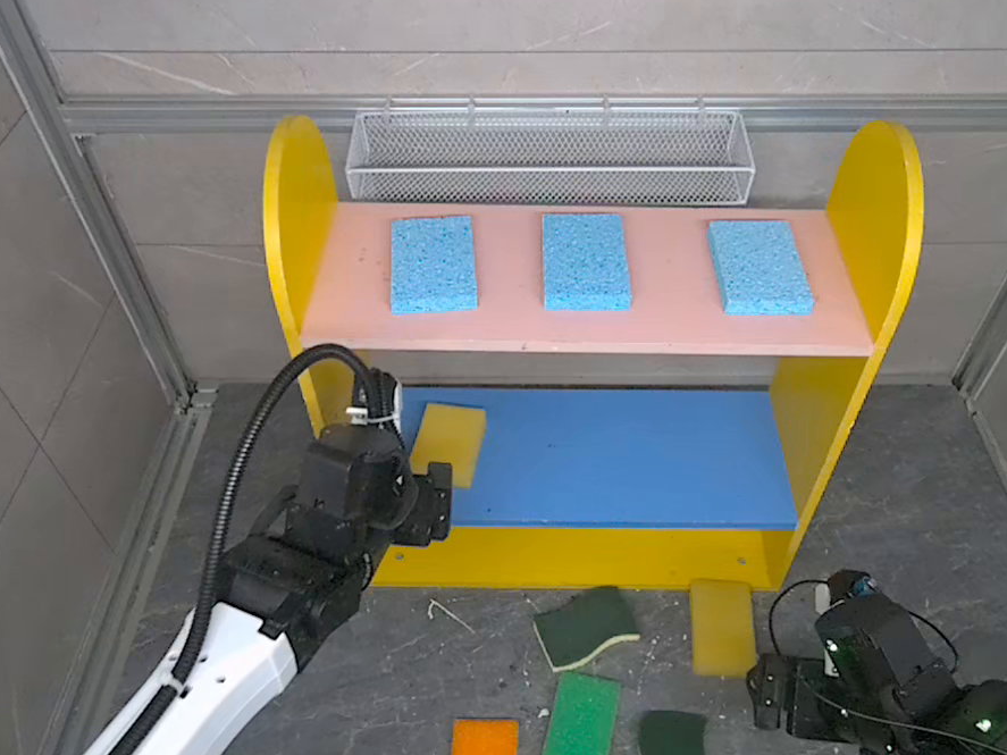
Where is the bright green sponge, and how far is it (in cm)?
(579, 743), 87.1 cm
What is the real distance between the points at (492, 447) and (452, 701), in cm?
29.0
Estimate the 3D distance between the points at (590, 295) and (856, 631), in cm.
34.5
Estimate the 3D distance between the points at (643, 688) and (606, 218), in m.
0.509
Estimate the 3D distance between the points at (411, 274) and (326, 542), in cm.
27.5
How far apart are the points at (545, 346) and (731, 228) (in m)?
0.228
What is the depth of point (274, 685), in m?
0.514
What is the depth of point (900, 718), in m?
0.608
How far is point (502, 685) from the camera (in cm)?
93.5
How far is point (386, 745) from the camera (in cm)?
89.3
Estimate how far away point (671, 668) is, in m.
0.949
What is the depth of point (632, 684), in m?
0.932
